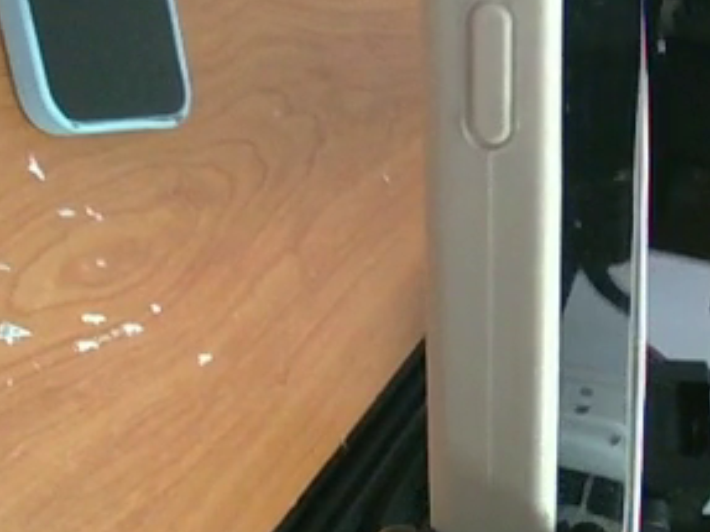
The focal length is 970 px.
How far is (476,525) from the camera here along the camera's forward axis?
0.267 feet

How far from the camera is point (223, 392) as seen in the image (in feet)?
1.27

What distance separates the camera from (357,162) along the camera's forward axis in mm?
522

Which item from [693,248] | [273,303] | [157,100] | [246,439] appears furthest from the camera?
[273,303]

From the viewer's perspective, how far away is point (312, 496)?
433 millimetres

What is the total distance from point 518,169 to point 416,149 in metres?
0.53

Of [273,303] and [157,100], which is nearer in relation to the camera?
[157,100]

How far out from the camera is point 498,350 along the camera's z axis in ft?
0.26

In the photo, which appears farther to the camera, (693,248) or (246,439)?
(246,439)

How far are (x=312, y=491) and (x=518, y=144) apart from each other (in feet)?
1.23

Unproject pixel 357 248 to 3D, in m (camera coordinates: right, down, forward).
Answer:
(0.003, -0.009, 0.506)

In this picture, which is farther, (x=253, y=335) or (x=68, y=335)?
(x=253, y=335)

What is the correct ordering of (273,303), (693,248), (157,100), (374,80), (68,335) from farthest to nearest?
1. (374,80)
2. (273,303)
3. (157,100)
4. (68,335)
5. (693,248)

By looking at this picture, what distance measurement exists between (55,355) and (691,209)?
0.664 feet

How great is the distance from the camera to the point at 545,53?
0.238 feet

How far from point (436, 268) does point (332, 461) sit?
0.39 m

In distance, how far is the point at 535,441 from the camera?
79mm

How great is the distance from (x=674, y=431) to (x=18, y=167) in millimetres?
313

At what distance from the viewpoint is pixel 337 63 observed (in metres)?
0.52

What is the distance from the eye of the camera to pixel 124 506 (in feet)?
1.08

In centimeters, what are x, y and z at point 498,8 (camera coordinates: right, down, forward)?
(1.1, -2.0, 7.2)

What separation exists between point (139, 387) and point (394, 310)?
213 mm

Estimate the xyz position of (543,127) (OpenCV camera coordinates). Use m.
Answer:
(0.015, -0.011, 0.074)
